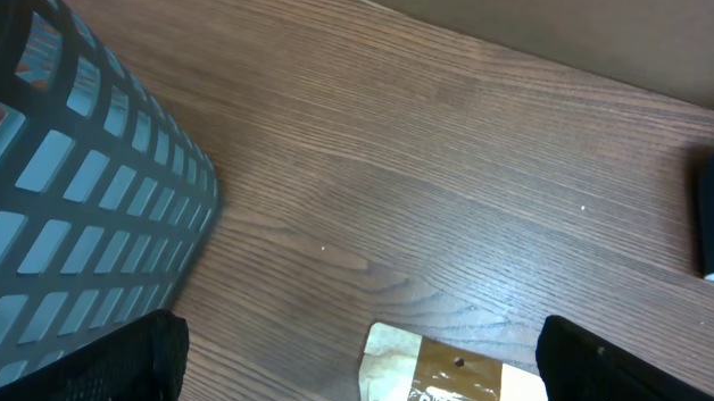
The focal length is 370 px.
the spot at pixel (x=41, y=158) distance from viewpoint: 142mm
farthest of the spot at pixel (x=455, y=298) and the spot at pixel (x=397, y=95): the spot at pixel (x=397, y=95)
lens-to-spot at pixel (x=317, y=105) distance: 378mm
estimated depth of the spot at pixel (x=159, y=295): 288mm
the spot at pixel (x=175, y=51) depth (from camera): 407mm
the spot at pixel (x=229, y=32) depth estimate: 408mm
